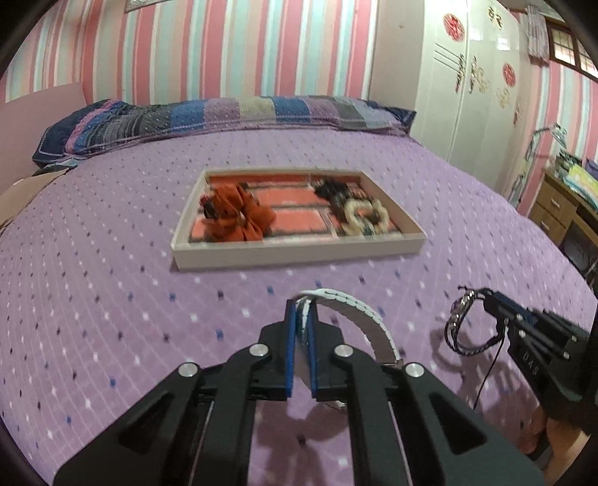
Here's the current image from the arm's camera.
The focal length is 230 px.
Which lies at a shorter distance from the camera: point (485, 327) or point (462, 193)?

point (485, 327)

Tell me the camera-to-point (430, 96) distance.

101.1 cm

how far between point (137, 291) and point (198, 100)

148.2 cm

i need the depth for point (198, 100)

118.8 cm

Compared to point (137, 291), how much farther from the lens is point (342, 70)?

113.8 cm

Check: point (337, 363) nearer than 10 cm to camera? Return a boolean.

true

